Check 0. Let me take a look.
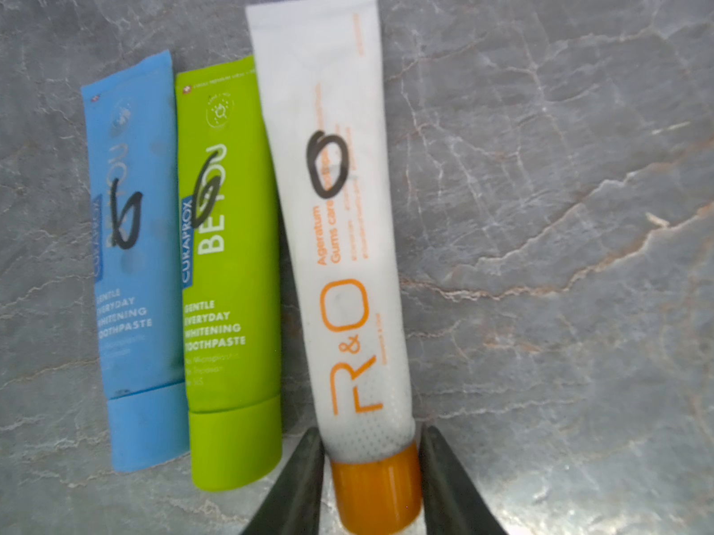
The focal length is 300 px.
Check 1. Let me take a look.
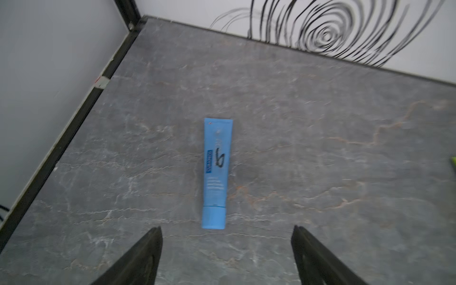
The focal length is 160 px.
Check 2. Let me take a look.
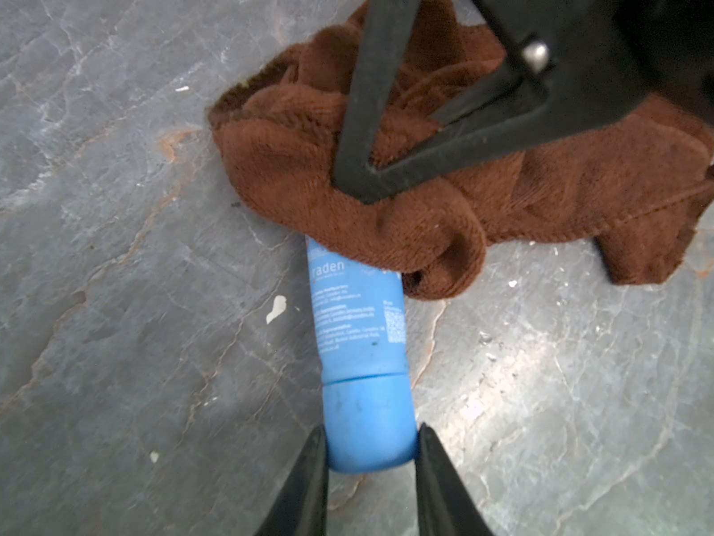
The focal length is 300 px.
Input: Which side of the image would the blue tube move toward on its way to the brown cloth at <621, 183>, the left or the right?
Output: Right.
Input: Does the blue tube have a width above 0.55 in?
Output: Yep.
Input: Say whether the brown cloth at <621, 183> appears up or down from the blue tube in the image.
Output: Up.
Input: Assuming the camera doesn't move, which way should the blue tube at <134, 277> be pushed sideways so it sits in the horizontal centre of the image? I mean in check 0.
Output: Right.
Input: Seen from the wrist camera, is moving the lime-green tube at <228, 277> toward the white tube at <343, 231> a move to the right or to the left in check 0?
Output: Right.
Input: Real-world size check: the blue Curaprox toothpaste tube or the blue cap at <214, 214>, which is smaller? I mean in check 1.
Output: The blue cap.
